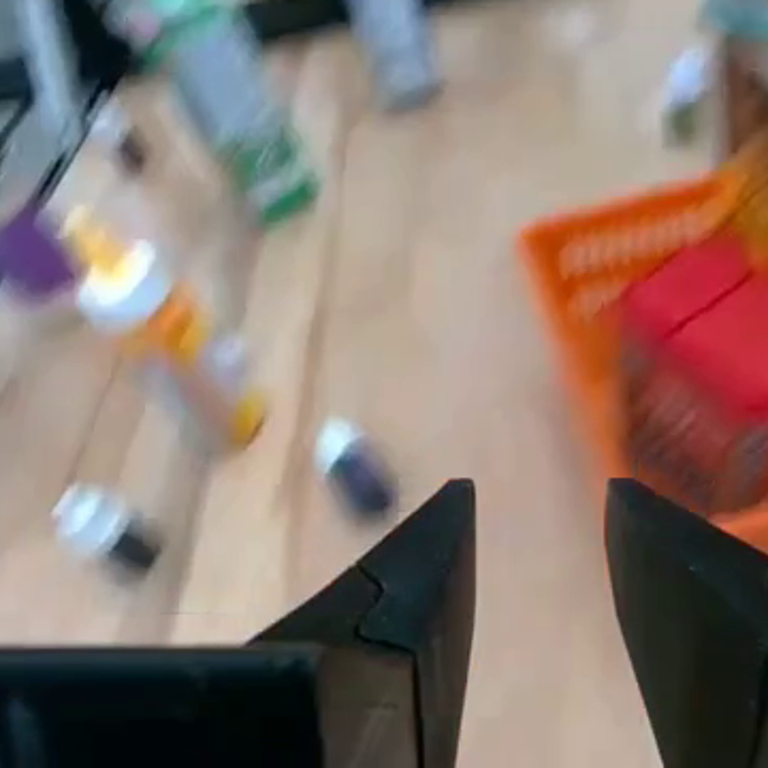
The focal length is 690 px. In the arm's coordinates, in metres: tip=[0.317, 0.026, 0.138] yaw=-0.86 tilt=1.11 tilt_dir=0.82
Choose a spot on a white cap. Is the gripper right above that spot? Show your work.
White cap: at (90, 510)
Spot straight below the gripper: (603, 749)
Error right in the picture ≈ -0.180 m
Error up in the picture ≈ 0.081 m
Picture right, in the arm's axes = (cos(yaw), sin(yaw)) = (cos(-0.86), sin(-0.86)) = (0.652, -0.758)
Picture up, in the arm's axes = (-sin(yaw), cos(yaw)) = (0.758, 0.652)
Move = error right × picture right + error up × picture up = -0.180 × (0.652, -0.758) + 0.081 × (0.758, 0.652) = (-0.056, 0.189) m
Target = tip + move = (0.317, 0.026) + (-0.056, 0.189) = (0.261, 0.215) m
Distance to move = √((-0.056)² + 0.189²) = 0.197 m
Lined up (within 0.02 m)? 0.197 ≥ 0.02, so no
